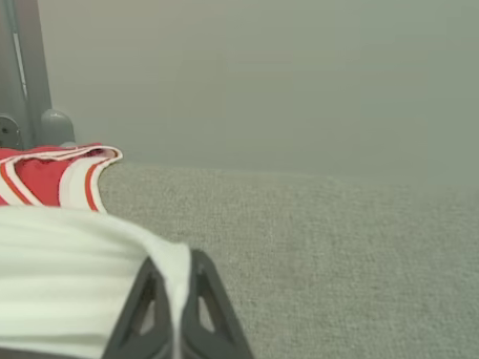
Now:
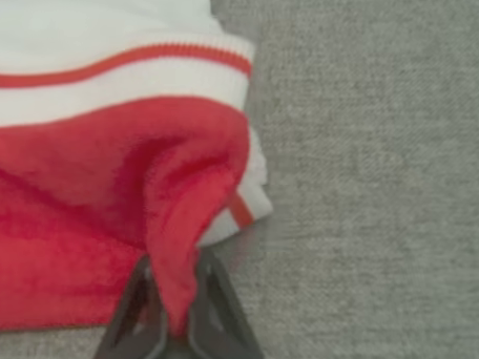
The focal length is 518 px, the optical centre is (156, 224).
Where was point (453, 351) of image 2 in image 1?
out of view
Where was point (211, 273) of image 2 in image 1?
on the gripper
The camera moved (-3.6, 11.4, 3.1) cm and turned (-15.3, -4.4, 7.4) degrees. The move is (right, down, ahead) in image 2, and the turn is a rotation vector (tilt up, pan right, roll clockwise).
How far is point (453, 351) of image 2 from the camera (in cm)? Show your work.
Match in image 1: out of view, so can't triangulate
Estimated depth ≈ 8.9 cm
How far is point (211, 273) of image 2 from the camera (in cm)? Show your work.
Match in image 1: it moves with the camera, so can't triangulate
Estimated depth ≈ 9.2 cm
